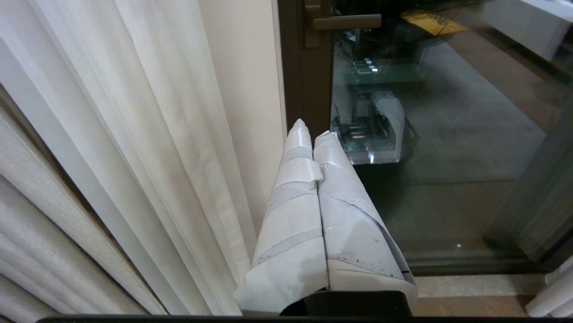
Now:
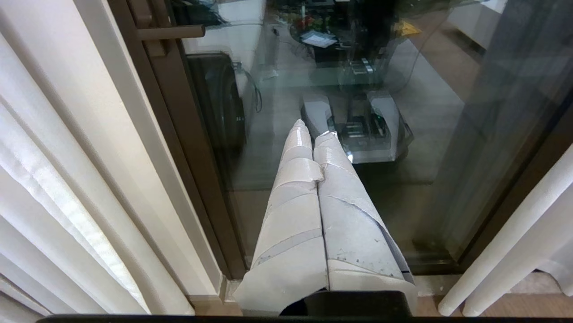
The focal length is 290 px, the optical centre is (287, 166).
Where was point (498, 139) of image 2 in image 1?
out of view
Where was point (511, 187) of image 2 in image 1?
out of view
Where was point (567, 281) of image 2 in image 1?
out of view
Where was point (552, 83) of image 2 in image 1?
out of view
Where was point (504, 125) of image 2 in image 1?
out of view
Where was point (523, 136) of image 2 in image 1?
out of view
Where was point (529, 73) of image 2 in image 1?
out of view
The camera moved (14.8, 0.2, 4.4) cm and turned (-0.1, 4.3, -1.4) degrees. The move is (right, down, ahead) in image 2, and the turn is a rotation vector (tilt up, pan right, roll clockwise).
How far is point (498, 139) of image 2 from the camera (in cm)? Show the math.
Match in image 1: out of view, so can't triangulate
Estimated depth ≈ 69.6 cm
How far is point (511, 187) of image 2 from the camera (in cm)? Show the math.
Match in image 1: out of view, so can't triangulate
Estimated depth ≈ 81.7 cm
